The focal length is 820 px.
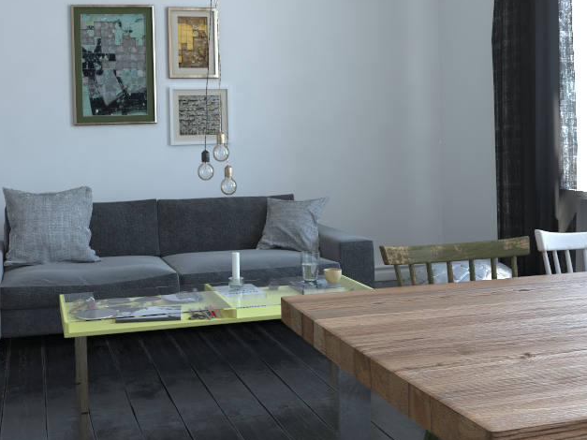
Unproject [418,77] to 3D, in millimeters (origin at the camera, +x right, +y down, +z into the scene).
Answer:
(960, -1092, 6251)

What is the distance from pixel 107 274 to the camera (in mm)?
4617

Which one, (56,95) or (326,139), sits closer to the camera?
(56,95)

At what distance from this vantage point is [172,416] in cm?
340

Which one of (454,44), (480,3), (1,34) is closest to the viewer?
(1,34)

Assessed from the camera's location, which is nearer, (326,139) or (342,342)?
(342,342)

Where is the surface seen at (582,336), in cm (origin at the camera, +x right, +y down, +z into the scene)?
(58, 23, 170)

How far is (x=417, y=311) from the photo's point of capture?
1.95 metres

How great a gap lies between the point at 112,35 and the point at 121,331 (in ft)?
9.15

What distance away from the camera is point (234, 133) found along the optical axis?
5.85m

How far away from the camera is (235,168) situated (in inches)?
232

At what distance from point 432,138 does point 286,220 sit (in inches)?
63.8

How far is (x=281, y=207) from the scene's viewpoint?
543 cm

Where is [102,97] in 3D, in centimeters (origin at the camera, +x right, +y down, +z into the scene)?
(-130, -83, 555)

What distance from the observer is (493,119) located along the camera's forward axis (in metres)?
5.61

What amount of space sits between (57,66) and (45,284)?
1.71 meters

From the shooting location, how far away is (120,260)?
196 inches

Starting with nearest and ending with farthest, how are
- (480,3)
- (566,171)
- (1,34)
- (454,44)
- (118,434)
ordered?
(118,434)
(566,171)
(1,34)
(480,3)
(454,44)

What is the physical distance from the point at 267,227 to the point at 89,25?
1824mm

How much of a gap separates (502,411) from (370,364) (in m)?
0.36

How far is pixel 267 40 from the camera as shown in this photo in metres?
5.86

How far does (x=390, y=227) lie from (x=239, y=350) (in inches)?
88.7

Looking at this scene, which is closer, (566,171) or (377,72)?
(566,171)
